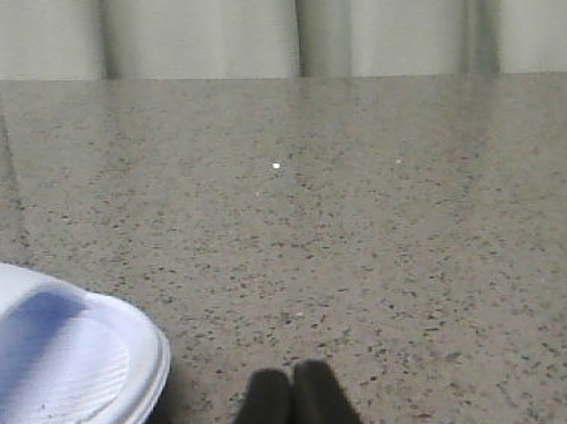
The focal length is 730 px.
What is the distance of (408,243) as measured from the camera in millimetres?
337

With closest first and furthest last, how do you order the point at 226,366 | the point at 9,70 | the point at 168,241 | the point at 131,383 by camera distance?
the point at 131,383 < the point at 226,366 < the point at 168,241 < the point at 9,70

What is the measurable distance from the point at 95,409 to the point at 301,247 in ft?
0.487

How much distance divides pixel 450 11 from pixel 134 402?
0.472 metres

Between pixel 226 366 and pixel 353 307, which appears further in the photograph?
pixel 353 307

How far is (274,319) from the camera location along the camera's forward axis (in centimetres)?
28.4

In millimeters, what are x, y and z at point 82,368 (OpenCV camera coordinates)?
(-64, 50, 232)

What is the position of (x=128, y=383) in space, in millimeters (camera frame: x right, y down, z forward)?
(-45, 50, 213)

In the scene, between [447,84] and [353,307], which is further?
[447,84]

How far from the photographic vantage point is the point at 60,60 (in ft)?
2.057

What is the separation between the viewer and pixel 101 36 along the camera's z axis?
627mm

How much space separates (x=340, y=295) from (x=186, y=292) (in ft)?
0.210

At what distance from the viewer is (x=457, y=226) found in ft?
1.152

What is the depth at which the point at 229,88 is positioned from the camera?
59.0cm

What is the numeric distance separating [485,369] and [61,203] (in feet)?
0.804

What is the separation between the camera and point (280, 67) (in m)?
0.619

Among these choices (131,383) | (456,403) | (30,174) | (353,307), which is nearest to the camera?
(131,383)

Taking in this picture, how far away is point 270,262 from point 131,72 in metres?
0.370

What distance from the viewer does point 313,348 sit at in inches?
10.40

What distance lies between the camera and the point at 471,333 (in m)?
0.269

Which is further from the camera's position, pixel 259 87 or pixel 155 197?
pixel 259 87

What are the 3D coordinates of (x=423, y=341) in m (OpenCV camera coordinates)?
(0.051, 0.048, 0.266)

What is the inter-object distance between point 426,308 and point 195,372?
0.094 metres
